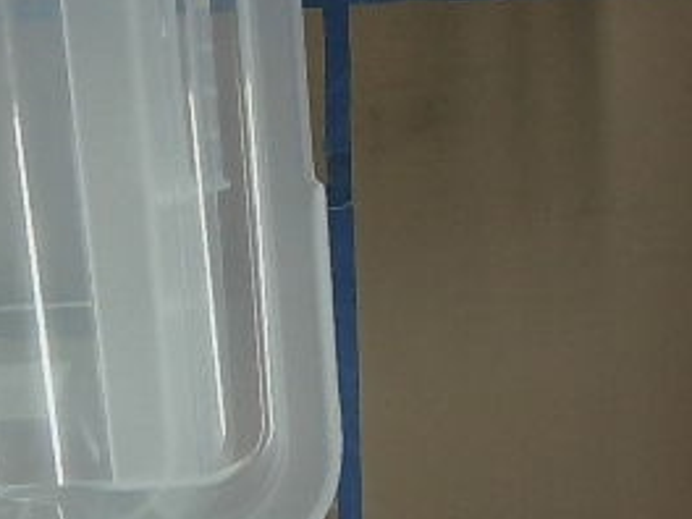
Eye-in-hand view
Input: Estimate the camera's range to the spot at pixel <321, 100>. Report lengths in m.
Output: 0.486 m
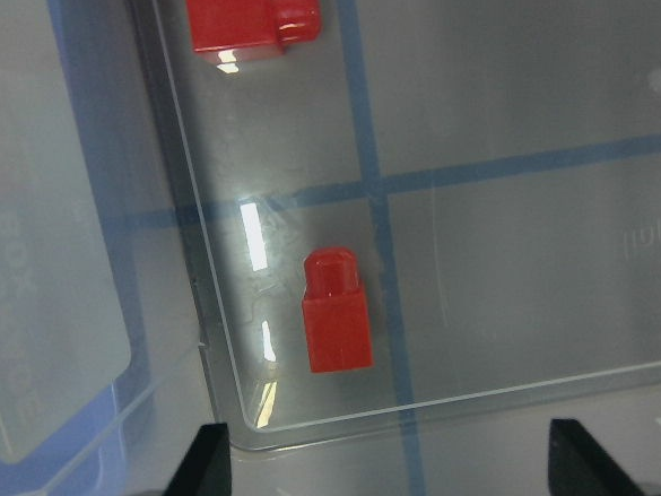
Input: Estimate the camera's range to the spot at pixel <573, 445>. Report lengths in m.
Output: 0.128 m
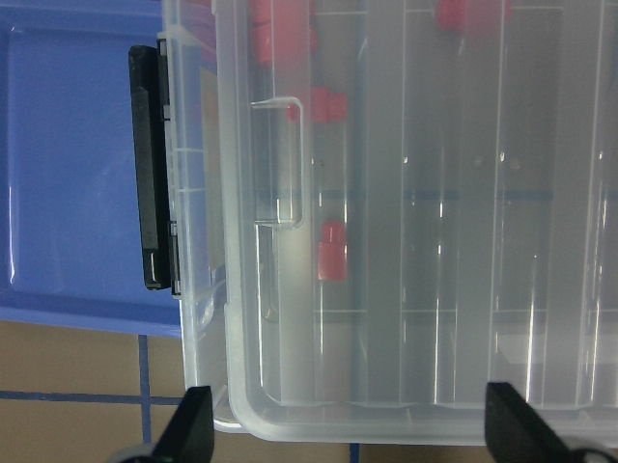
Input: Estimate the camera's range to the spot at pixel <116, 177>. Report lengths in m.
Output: 0.472 m
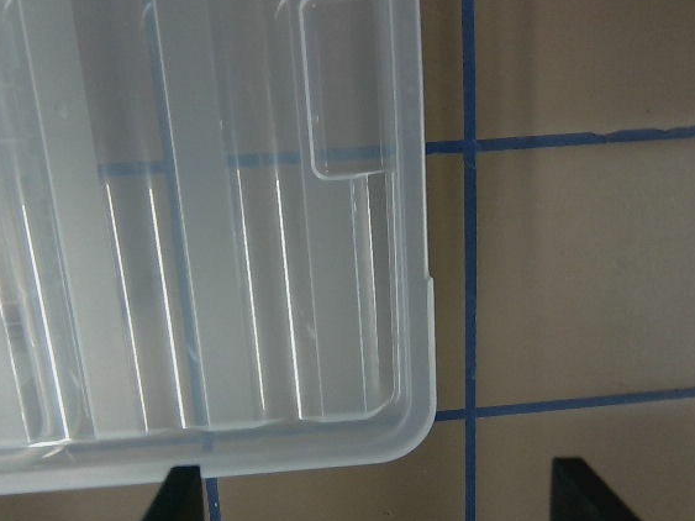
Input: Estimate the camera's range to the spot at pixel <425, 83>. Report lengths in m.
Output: 0.463 m
